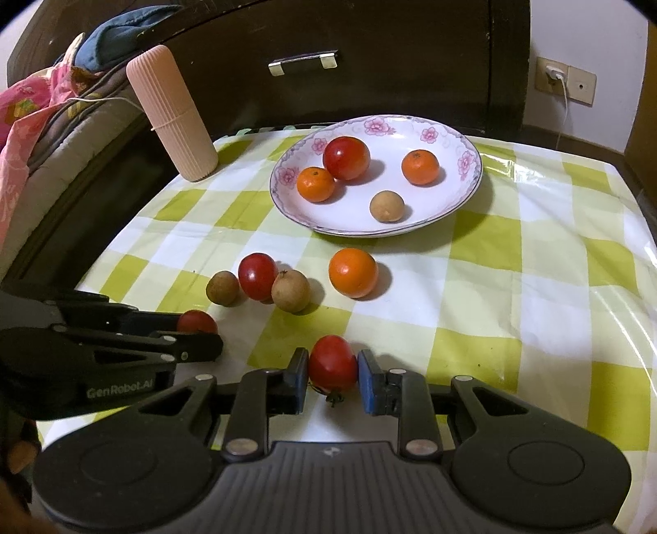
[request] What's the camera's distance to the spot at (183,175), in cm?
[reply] 35.4 centimeters
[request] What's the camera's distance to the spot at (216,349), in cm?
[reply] 18.8 centimeters
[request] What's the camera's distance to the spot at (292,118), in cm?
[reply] 40.1 centimeters
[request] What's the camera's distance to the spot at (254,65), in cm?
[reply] 33.5 centimeters
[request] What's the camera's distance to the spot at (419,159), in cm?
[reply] 23.4 centimeters
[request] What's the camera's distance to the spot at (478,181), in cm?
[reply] 20.0 centimeters
